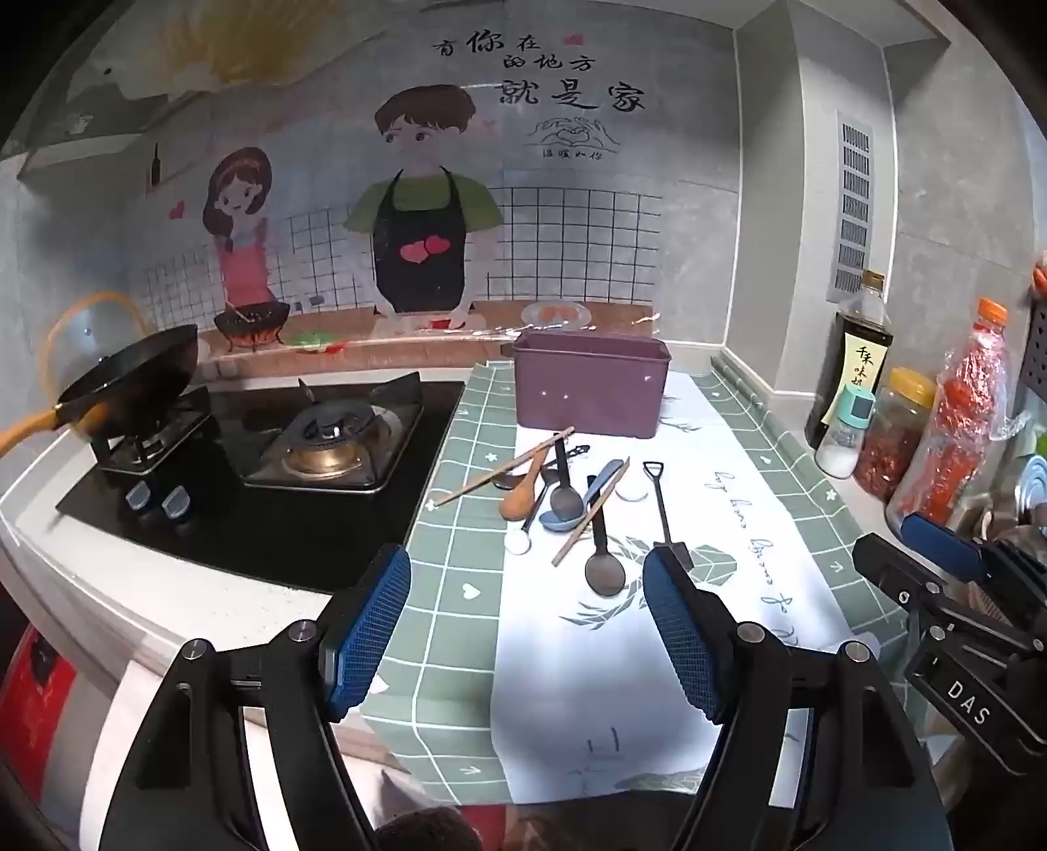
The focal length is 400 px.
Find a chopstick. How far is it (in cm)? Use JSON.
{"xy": [576, 536], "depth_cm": 34.7}
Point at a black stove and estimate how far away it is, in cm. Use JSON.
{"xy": [296, 483], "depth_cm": 40.3}
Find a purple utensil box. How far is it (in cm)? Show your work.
Location: (590, 382)
Edges: (515, 376), (663, 389)
Span in pixels = √((663 − 515)² + (389 − 376)²) = 149 px
True span ≈ 17.8 cm
Distance from the camera = focal length × true span ÷ span in pixels = 400 × 17.8 ÷ 149 = 47.8 cm
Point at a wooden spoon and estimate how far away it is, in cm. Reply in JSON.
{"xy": [517, 501], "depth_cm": 38.6}
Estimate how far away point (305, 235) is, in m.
0.579
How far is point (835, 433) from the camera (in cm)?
40.4
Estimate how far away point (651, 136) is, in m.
0.484
